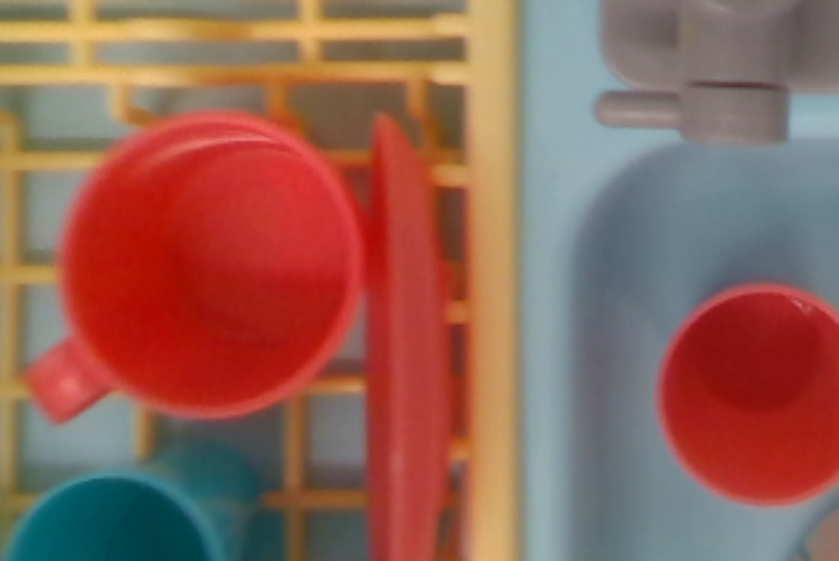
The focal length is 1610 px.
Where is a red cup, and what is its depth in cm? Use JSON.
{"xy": [213, 235], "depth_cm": 35.1}
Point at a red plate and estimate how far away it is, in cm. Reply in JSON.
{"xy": [407, 341], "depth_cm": 26.4}
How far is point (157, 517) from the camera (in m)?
0.34
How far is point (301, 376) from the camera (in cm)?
31.1
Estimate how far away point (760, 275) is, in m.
0.36
